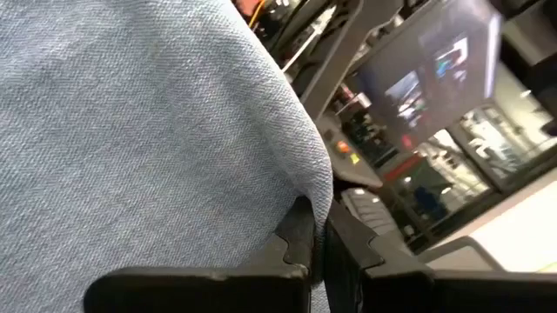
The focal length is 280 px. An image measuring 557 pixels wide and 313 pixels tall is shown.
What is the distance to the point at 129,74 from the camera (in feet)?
0.332

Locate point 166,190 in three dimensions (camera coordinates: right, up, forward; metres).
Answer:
(-0.044, -0.012, 0.109)

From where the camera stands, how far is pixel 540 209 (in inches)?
90.33

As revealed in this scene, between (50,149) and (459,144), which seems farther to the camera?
(459,144)

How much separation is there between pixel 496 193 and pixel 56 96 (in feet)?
11.341

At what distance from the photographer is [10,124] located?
3.74 inches

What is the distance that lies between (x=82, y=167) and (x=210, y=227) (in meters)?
0.052

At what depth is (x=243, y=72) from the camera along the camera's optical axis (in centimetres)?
9.6

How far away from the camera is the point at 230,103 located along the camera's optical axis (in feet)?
0.331

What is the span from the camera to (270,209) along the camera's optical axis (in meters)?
0.113

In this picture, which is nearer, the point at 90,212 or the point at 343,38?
the point at 90,212

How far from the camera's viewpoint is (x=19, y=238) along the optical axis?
97 mm

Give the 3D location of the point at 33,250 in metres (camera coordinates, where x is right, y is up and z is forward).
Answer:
(-0.087, -0.032, 0.098)

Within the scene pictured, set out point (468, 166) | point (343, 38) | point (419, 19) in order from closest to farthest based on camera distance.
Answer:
point (343, 38)
point (419, 19)
point (468, 166)

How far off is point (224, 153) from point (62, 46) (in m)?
0.067

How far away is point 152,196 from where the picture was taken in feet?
0.356

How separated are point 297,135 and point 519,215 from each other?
9.979 ft

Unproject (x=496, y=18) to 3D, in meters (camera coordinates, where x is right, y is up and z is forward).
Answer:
(0.512, 0.335, 0.661)

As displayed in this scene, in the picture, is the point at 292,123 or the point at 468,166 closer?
the point at 292,123

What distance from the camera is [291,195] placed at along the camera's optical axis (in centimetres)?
11.1

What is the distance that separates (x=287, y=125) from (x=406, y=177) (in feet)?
11.169

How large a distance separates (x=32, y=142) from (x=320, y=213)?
10.2 centimetres

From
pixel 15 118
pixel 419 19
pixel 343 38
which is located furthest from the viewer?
pixel 419 19
